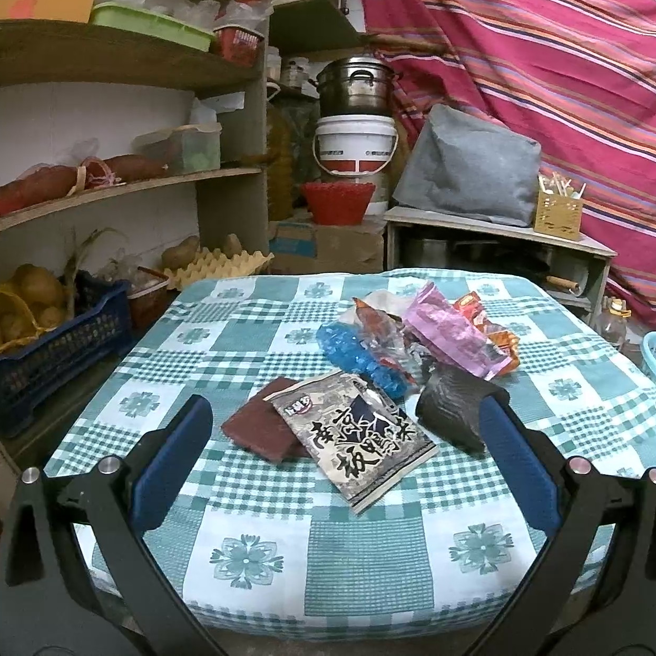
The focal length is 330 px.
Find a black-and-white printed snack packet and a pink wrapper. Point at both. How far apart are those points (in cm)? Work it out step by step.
Black-and-white printed snack packet: at (362, 440), depth ≈ 23.5 cm
Pink wrapper: at (438, 326), depth ≈ 28.2 cm
Gap across the image ≈ 11.0 cm
Depth gap = 28.2 - 23.5 = 4.7 cm
Straight-line distance = sqrt(gap across the image^2 + depth gap^2) = sqrt(11.0^2 + 4.7^2) = 12.0 cm
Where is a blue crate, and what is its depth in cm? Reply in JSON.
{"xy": [90, 335], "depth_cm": 42.2}
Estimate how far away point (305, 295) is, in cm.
55.4
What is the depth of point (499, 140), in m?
0.833
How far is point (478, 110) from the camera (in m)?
1.011
